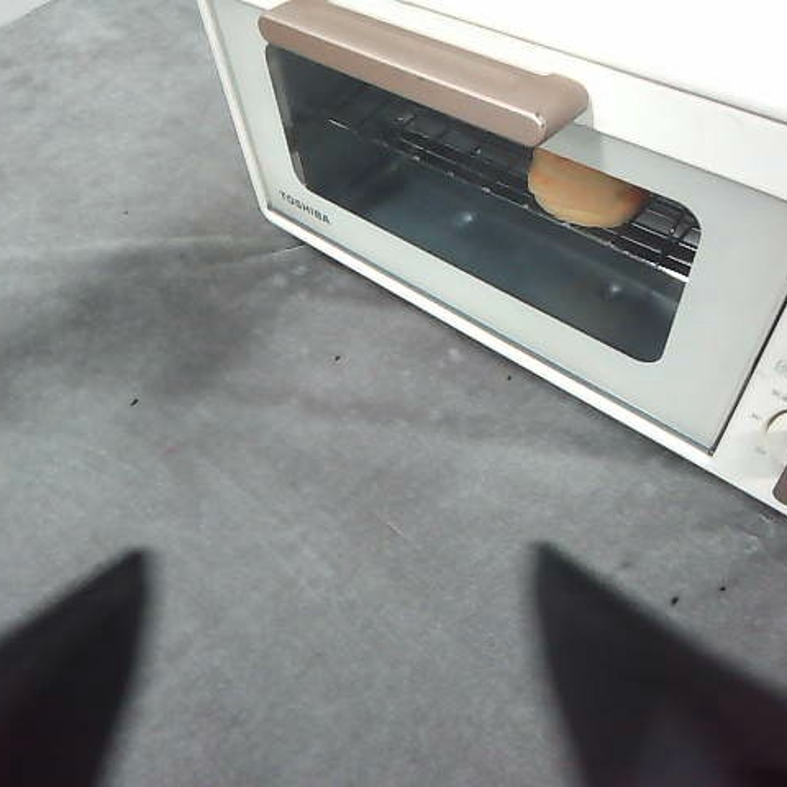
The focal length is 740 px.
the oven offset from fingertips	Right: 12.4 cm / up: 2.0 cm / forward: 23.8 cm.
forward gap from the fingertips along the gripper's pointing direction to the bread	23.6 cm.
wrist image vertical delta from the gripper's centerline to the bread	Up: 3.5 cm.
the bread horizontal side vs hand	Right.
